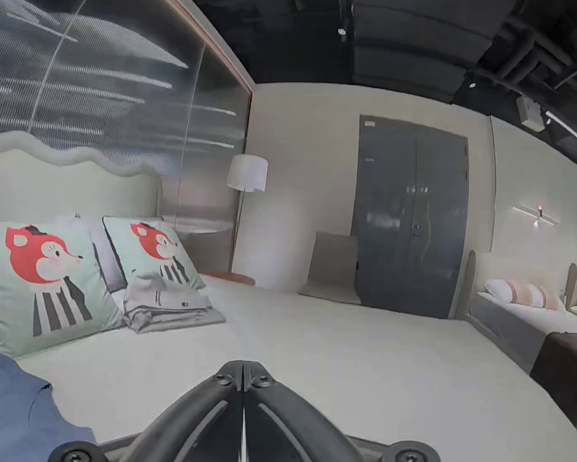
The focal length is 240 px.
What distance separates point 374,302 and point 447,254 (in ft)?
3.48

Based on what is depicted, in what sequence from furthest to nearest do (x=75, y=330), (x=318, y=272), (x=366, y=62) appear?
(x=366, y=62)
(x=318, y=272)
(x=75, y=330)

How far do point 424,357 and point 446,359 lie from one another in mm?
98

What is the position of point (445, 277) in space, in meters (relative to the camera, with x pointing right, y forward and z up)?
(1.891, 2.464, -0.479)

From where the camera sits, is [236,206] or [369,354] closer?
[369,354]

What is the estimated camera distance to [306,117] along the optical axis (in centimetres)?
276.9

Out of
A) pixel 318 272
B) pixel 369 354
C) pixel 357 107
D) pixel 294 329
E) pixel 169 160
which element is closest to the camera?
pixel 369 354

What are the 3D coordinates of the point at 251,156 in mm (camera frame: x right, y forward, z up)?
(-309, 2045, 665)

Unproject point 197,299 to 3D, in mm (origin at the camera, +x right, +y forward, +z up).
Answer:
(-341, 826, -255)

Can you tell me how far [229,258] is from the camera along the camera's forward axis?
8.910 ft

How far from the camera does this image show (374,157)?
8.616 feet

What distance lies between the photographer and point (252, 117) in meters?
2.90

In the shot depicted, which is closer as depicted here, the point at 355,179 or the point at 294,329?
the point at 294,329

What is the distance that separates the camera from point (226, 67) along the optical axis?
2.18 meters

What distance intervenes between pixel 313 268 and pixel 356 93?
88.50 inches

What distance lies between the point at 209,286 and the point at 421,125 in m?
2.93

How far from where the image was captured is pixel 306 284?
176.1 cm

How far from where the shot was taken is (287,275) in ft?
9.09

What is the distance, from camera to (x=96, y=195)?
35.52 inches

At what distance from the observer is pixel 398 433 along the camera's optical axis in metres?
0.32

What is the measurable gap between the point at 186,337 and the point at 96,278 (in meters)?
0.32

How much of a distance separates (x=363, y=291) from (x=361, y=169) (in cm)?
138.4
